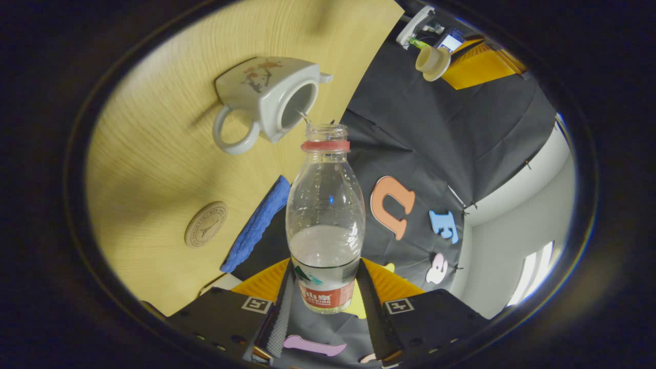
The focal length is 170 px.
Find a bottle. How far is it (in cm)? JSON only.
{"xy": [324, 221], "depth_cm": 9.7}
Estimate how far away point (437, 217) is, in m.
0.675
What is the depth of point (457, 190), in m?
0.716
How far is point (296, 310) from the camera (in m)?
0.453
